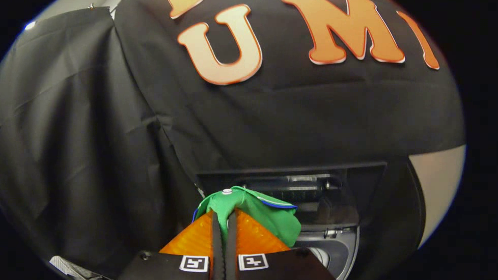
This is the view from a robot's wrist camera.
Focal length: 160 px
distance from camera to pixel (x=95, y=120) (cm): 45.7
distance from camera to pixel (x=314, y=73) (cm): 46.1
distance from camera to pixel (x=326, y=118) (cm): 53.3
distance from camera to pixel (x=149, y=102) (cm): 65.9
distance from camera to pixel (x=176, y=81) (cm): 62.9
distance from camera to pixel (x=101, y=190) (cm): 44.1
